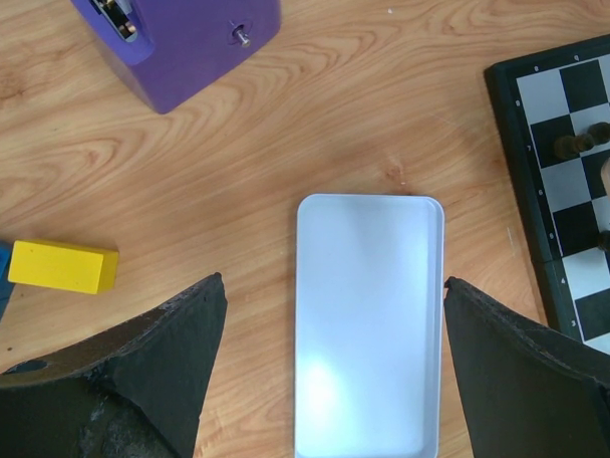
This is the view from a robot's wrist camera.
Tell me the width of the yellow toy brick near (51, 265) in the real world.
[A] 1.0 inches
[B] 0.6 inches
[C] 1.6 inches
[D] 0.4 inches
[A] 1.0 inches
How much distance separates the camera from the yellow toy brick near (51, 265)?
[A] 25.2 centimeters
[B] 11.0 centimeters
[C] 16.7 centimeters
[A] 25.2 centimeters
